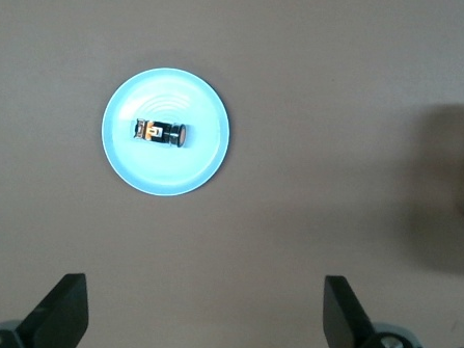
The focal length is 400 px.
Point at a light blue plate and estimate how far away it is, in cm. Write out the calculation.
Pixel: (166, 95)
Edge pixels: (102, 132), (228, 132)
Apparent size = 228 - 102 = 126 px
Real size ~ 18.5 cm
Distance = focal length * real size / apparent size = 400 * 18.5 / 126 = 58.7 cm
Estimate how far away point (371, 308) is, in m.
0.608
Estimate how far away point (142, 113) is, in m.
0.595
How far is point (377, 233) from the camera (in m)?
0.604
